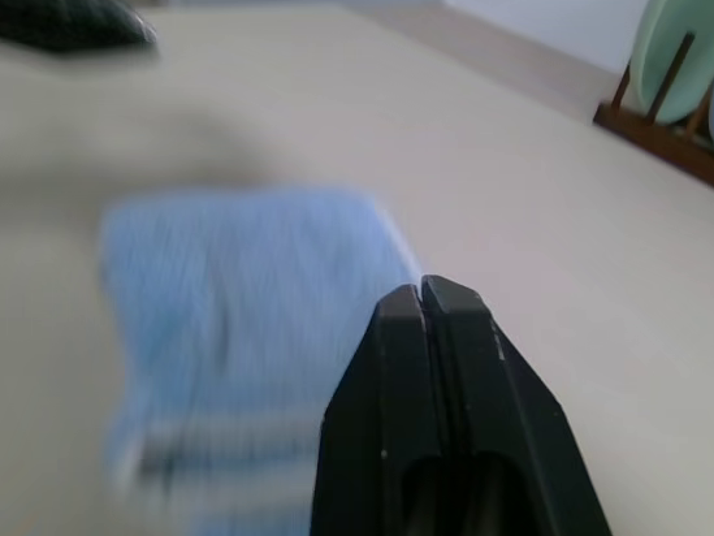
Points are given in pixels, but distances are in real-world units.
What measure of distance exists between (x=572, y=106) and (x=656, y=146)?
106mm

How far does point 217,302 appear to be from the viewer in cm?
19.0

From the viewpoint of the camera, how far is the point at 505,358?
6.9cm

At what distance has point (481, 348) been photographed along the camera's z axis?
69mm

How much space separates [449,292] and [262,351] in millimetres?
109

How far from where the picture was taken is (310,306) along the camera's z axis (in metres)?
0.196

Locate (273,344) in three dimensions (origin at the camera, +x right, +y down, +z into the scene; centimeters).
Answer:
(-2.9, 2.7, 18.1)

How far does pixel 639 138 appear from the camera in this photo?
44.6 cm

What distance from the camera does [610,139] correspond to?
45.5 cm

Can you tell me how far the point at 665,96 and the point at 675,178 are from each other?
0.085 meters

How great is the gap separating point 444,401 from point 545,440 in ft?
0.042

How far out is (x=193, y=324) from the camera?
0.182 metres

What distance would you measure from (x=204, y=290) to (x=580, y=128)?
16.00 inches

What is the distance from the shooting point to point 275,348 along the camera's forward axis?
0.590ft

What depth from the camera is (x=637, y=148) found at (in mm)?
448

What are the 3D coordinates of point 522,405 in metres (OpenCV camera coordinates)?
(0.020, 0.017, 0.063)

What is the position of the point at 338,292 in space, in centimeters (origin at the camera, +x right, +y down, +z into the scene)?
(-0.7, 1.0, 20.4)
